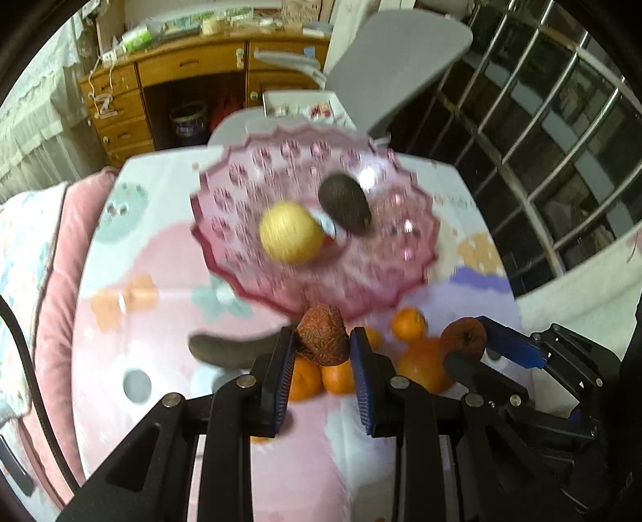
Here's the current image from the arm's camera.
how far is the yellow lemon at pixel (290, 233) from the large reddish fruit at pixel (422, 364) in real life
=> Roughly 17.4 cm.
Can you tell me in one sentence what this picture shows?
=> It shows my black gripper reaching over a table with a pink glass bowl and assorted fruit on a pastel patterned cover.
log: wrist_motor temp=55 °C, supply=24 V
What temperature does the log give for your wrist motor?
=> The log gives 55 °C for my wrist motor.
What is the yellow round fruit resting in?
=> It is resting in the pink glass bowl.
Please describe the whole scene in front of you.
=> A table with a pastel patterned cover holds a pink glass bowl and several loose fruits, with my gripper's two jaws around a rough brown one. Behind it are a grey chair, a wooden desk with drawers and a metal railing. Something pink and padded lies along the left side of the table.
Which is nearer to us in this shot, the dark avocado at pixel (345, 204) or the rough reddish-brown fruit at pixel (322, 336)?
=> The rough reddish-brown fruit.
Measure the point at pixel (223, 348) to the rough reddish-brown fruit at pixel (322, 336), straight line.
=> Roughly 12.2 cm.
